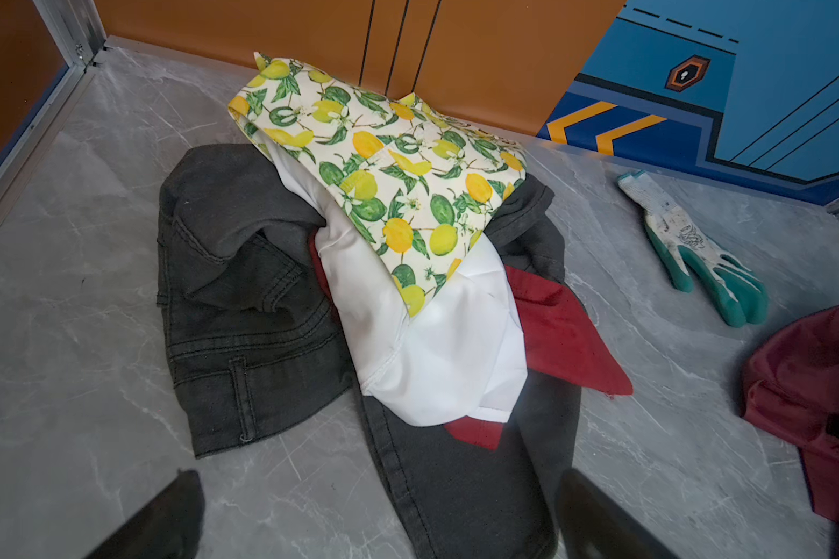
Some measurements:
**Question:** The fabric located at (443,367) on the left side of the tool?
**Answer:** no

**Question:** In the wrist camera image, what side-to-side and up-down translation aligns the tool tip with the lemon-print cloth located at (418,174)? I need it in centimeters. Roughly is fine. Reply in plain English.
**Answer:** Translate 3 centimeters to the right and 4 centimeters up.

**Question:** Advance the TCP 10 centimeters along its approach direction: would it remain short of the fabric located at (443,367)?
**Answer:** yes

**Question:** What's the approach distance from the fingertips to the lemon-print cloth located at (418,174)? I need it in centimeters. Roughly is fine. Reply in plain English.
**Answer:** The lemon-print cloth located at (418,174) is 21 centimeters ahead.

